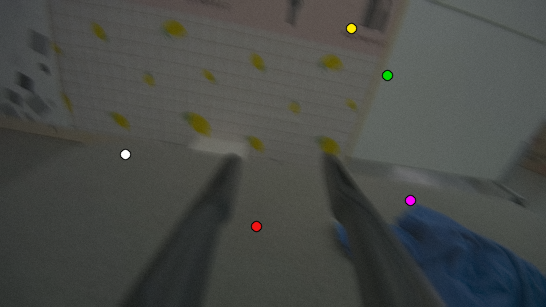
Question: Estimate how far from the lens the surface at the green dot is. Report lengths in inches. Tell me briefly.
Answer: About 38 inches from the camera.

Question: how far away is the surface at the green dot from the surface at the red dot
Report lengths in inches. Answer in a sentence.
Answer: It's about 39 inches.

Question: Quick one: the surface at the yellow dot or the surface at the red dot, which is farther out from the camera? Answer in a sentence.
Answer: The surface at the yellow dot is deeper.

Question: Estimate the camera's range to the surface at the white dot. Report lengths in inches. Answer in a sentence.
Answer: I'd estimate 15 inches.

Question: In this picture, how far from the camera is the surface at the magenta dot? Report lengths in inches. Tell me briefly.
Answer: Depth: 16 inches.

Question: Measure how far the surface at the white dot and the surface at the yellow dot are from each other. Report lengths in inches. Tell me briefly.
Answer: Roughly 32 inches.

